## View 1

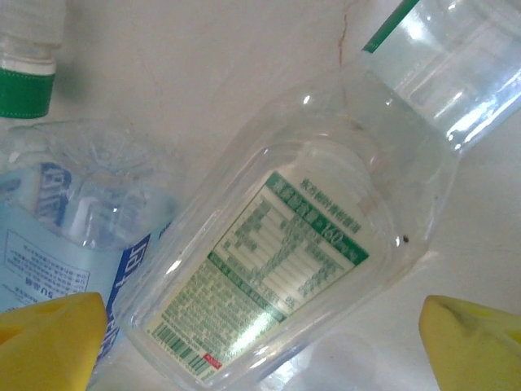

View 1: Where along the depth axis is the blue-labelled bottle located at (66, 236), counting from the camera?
4.2 inches.
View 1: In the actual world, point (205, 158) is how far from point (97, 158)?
2.0 inches.
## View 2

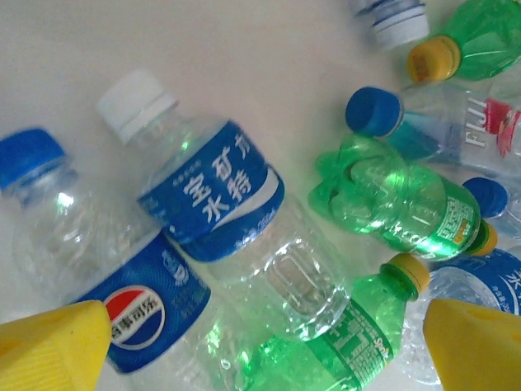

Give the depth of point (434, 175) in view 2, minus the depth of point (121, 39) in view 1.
2.9 inches.
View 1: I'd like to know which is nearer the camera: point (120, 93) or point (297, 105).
Point (297, 105).
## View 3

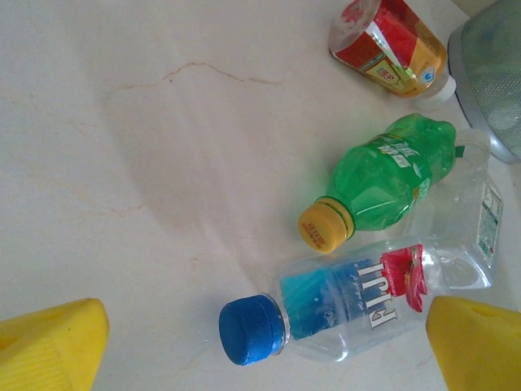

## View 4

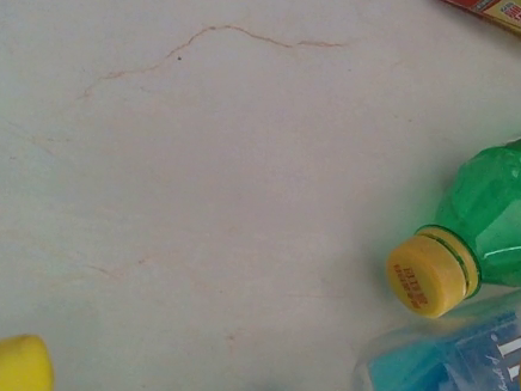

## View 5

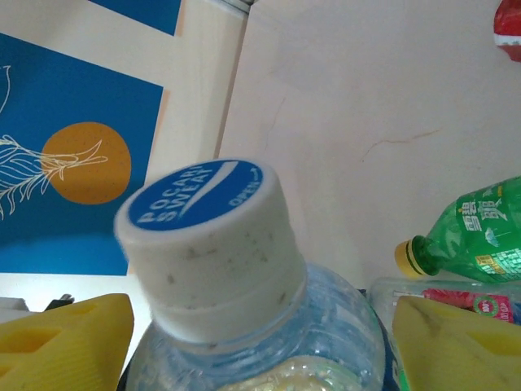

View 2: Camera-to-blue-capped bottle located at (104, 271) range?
5.5 inches.
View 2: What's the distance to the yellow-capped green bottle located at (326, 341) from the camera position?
7.4 inches.
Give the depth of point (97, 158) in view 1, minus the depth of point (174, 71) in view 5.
-20.8 inches.
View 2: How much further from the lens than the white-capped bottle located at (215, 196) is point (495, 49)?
3.3 inches.
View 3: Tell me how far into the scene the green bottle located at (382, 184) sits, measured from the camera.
8.1 inches.
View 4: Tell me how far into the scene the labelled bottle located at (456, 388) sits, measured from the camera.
5.7 inches.
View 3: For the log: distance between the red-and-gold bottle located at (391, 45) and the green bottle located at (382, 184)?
5.1 inches.
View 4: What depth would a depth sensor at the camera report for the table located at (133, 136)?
7.0 inches.
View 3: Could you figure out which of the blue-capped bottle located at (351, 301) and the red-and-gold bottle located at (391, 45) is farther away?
The red-and-gold bottle.
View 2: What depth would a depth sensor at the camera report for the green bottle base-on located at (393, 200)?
7.5 inches.
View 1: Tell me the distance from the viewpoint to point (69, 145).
5.4 inches.
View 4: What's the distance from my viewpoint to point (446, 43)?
10.3 inches.
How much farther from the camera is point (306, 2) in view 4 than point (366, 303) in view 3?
2.2 inches.
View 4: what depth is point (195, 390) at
6.4 inches.
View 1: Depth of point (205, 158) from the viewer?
5.6 inches.
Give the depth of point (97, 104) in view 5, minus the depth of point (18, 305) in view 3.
18.5 inches.
